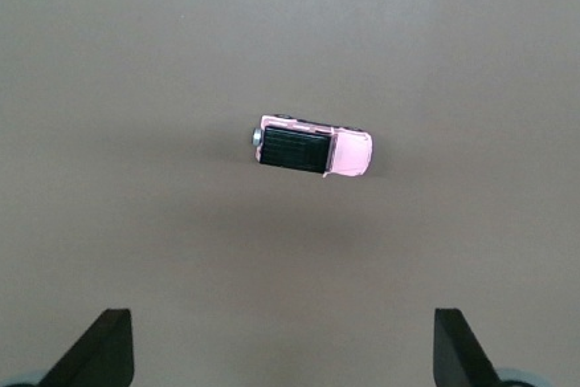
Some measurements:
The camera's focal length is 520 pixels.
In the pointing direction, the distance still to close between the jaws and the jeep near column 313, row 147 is 0.378 meters.
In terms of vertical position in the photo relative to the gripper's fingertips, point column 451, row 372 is further down.
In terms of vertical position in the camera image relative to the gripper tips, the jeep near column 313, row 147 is further up.
